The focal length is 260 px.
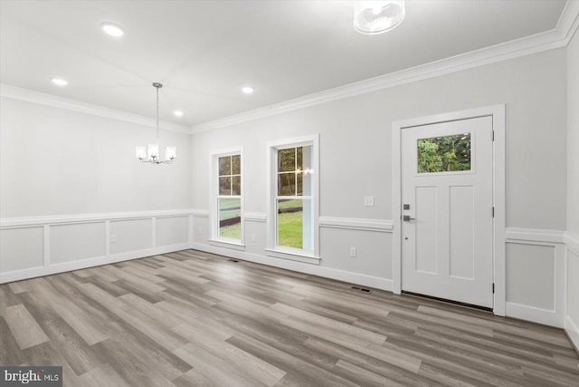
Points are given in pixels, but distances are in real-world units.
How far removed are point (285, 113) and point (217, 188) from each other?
89.9 inches

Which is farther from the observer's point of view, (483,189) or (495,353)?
(483,189)

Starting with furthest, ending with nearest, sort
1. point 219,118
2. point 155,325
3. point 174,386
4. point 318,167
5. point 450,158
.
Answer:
point 219,118 > point 318,167 > point 450,158 > point 155,325 > point 174,386

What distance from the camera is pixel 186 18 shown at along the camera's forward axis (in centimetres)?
222

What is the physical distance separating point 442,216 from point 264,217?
2706 mm

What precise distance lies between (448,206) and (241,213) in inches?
132

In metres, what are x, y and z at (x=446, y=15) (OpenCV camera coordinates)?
(1.31, -1.48, 2.18)

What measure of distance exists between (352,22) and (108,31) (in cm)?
219

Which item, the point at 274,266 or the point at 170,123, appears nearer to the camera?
the point at 274,266

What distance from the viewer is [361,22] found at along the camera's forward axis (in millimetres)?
1810

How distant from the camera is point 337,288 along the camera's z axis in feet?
11.2

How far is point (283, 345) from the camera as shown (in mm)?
2146

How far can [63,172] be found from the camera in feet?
13.6

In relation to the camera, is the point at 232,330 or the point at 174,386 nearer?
the point at 174,386

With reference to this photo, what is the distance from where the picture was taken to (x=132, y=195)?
4.97 meters

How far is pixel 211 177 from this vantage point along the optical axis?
5484 mm

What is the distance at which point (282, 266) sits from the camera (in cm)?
431

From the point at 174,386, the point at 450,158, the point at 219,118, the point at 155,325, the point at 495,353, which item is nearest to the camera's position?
the point at 174,386

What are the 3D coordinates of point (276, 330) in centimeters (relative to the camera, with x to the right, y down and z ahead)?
(-12, 125, 239)

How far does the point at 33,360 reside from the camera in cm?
195

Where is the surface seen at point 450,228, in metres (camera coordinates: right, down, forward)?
(1.81, 0.40, 2.93)

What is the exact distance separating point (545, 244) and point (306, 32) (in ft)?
9.81

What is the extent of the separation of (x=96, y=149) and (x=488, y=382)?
5.77 metres
